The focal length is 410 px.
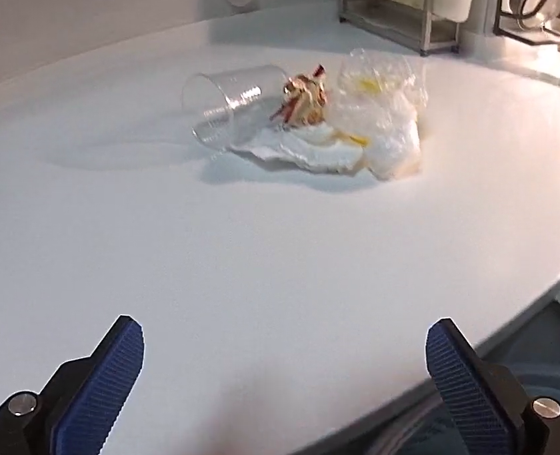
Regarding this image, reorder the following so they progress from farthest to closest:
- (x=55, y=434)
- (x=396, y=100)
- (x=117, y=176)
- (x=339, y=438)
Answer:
(x=117, y=176), (x=396, y=100), (x=339, y=438), (x=55, y=434)

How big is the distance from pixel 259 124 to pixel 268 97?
0.027 meters

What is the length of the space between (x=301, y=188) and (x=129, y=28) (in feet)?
1.405

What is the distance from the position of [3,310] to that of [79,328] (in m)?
0.068

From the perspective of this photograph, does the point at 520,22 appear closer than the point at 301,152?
No

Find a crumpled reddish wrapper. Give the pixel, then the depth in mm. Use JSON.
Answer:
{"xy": [306, 94], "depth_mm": 328}

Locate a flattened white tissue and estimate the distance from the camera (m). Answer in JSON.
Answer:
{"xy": [286, 152], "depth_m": 0.319}

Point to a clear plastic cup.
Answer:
(229, 100)

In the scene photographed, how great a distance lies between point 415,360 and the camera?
201 millimetres

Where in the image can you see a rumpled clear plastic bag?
(386,114)

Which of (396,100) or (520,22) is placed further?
(520,22)

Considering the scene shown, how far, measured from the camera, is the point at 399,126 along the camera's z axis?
300mm

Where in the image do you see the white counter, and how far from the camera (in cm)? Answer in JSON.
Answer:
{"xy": [166, 260], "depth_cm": 26.3}

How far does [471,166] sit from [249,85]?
0.686ft

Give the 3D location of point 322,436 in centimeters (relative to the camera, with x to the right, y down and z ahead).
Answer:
(2.0, 9.9, 17.5)

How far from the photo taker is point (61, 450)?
63mm

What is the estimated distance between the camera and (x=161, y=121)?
1.342 feet

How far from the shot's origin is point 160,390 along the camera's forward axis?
195mm

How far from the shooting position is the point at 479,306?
0.731 feet

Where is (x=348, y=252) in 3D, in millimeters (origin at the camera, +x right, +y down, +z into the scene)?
(44, 16, 262)

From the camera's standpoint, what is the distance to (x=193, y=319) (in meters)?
0.228

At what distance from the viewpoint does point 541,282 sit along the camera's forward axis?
231 millimetres
